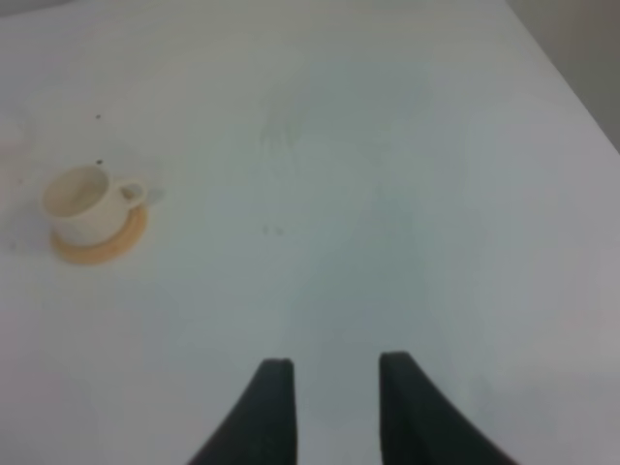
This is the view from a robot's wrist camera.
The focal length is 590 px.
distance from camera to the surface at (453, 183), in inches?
19.6
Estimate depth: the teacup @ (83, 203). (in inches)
18.7
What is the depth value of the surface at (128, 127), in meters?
0.564
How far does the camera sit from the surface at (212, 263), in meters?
0.460
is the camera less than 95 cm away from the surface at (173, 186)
Yes
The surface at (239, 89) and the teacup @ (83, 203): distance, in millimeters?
202
